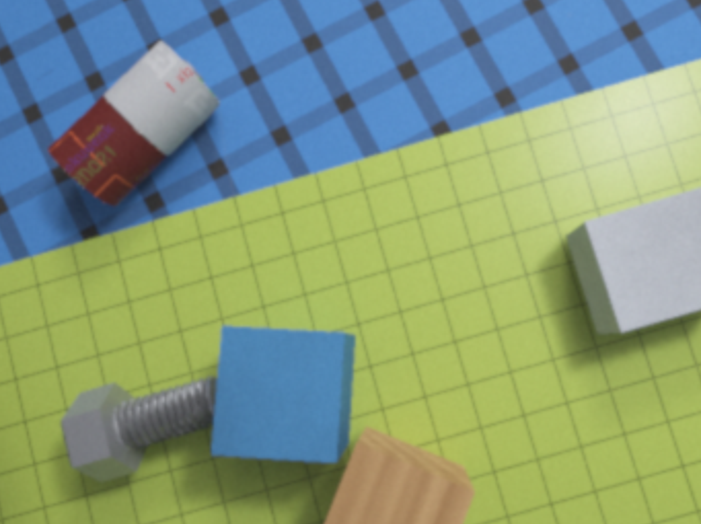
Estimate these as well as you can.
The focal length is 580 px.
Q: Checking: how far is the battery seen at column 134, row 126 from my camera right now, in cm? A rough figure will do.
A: The battery seen at column 134, row 126 sits about 19 cm away.
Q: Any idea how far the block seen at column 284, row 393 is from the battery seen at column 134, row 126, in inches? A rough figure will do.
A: ~4 in
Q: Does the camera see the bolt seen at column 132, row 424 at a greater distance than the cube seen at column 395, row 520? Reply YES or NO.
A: YES
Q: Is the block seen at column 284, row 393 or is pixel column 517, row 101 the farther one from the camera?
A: It's pixel column 517, row 101.
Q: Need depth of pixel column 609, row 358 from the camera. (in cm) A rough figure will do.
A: 18 cm, roughly.
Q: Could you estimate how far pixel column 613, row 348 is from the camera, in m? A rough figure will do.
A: Approximately 0.18 m.
